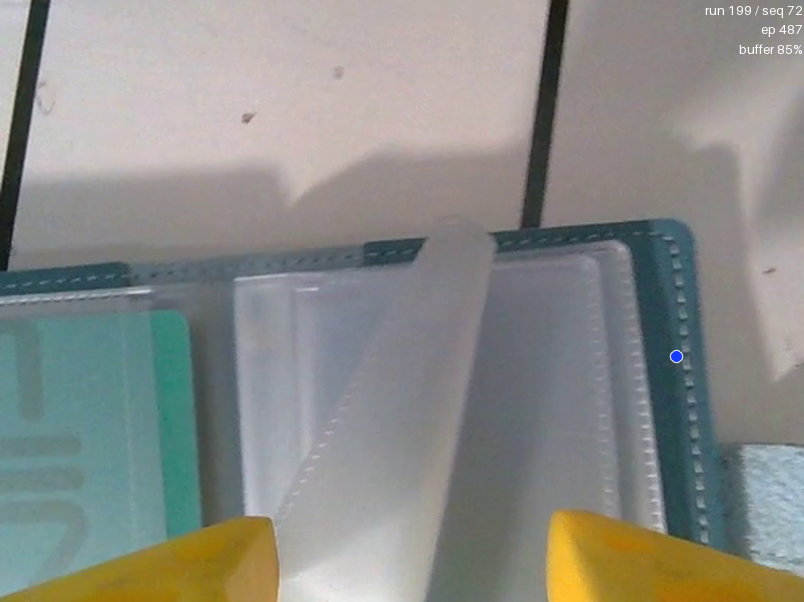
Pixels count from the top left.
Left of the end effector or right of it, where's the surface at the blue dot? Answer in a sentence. Measured against the claw, the surface at the blue dot lies right.
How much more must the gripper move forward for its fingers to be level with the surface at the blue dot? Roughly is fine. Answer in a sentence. The approach-axis offset between the TCP and the surface at the blue dot is 0.03 meters.
